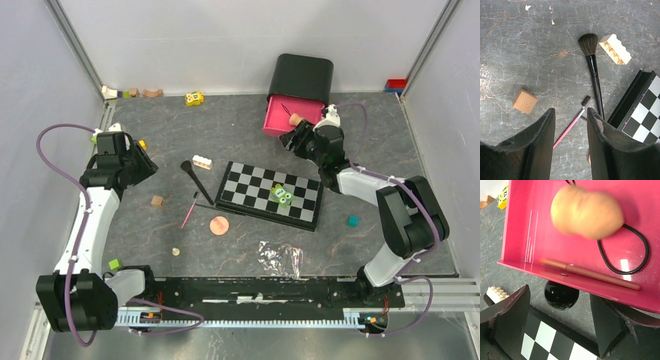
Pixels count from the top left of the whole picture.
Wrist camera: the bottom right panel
Work out how far the pink drawer at <527, 225> is from the brown pencil at <590, 273>. 9.7cm
ok so the pink drawer at <527, 225> and the brown pencil at <590, 273>, which one is further away from the camera in this shot the pink drawer
How far is the peach sponge at <586, 209> located from point <594, 246>? 3.6cm
How far does the camera sit from point <594, 246>? 15.9cm
Need to know if point <481, 191> is further from the camera than the peach sponge at <586, 209>. yes
Camera distance of point <569, 241>? 17.1cm
At what distance from the camera does point <608, 256> appear? 15.1cm
